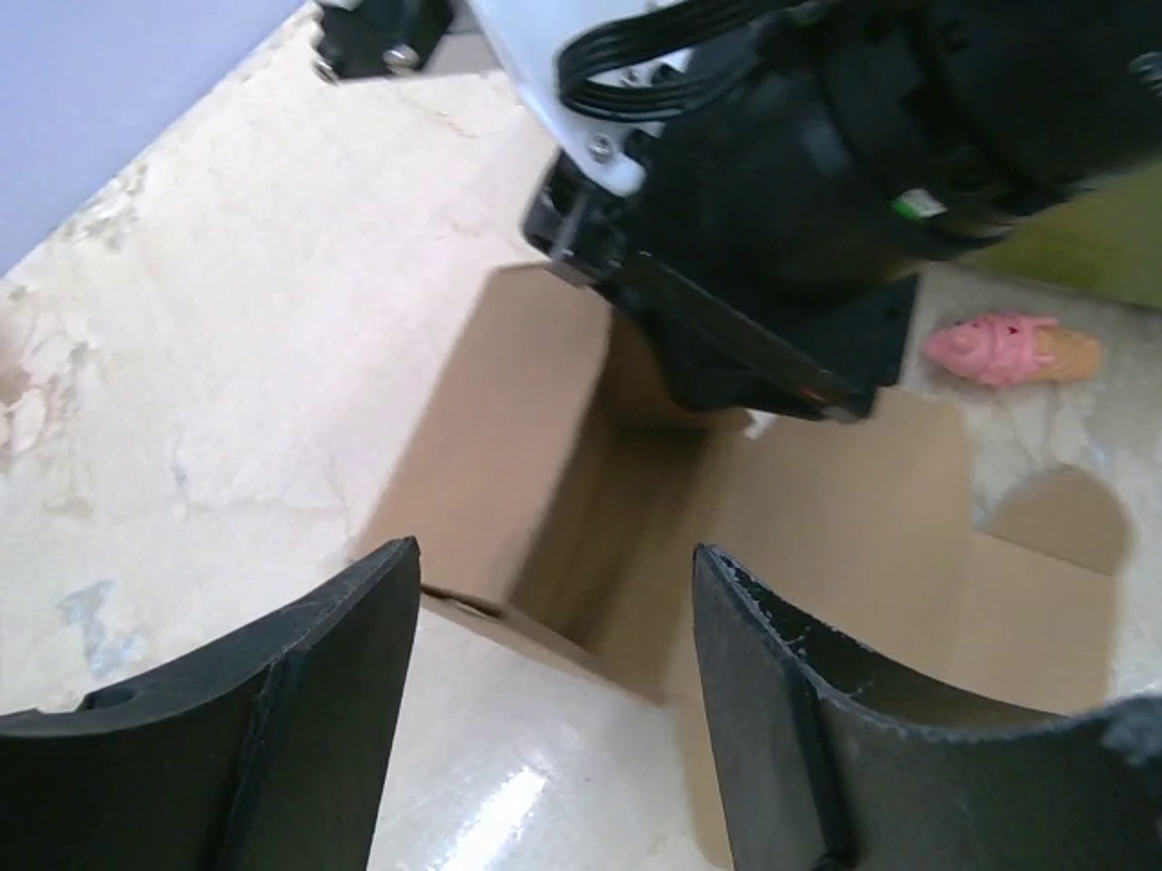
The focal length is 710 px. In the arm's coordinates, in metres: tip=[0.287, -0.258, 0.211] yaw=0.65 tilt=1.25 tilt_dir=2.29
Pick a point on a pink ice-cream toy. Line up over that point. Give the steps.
Pink ice-cream toy: pixel (990, 349)
Where the gripper would land: (645, 653)
Offset right in the picture ≈ 0.165 m
Offset up in the picture ≈ 0.131 m
Picture right, in the arm's axes = (cos(yaw), sin(yaw)) = (cos(0.65), sin(0.65)) = (0.796, 0.605)
Picture up, in the arm's axes = (-sin(yaw), cos(yaw)) = (-0.605, 0.796)
Move = offset right × picture right + offset up × picture up = 0.165 × (0.796, 0.605) + 0.131 × (-0.605, 0.796) = (0.052, 0.204) m
Target = tip + move = (0.287, -0.258) + (0.052, 0.204) = (0.339, -0.054) m
Distance to move = √(0.052² + 0.204²) = 0.211 m
Lined up to begin with (within 0.02 m)? 0.211 ≥ 0.02, so no
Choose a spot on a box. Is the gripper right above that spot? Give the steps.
Box: pixel (558, 490)
Where the gripper would land: (645, 653)
Offset right in the picture ≈ -0.005 m
Offset up in the picture ≈ 0.024 m
Picture right, in the arm's axes = (cos(yaw), sin(yaw)) = (cos(0.65), sin(0.65)) = (0.796, 0.605)
Picture up, in the arm's axes = (-sin(yaw), cos(yaw)) = (-0.605, 0.796)
Move = offset right × picture right + offset up × picture up = -0.005 × (0.796, 0.605) + 0.024 × (-0.605, 0.796) = (-0.018, 0.016) m
Target = tip + move = (0.287, -0.258) + (-0.018, 0.016) = (0.269, -0.242) m
Distance to move = √((-0.018)² + 0.016²) = 0.024 m
Lined up (within 0.02 m)? 0.024 ≥ 0.02, so no
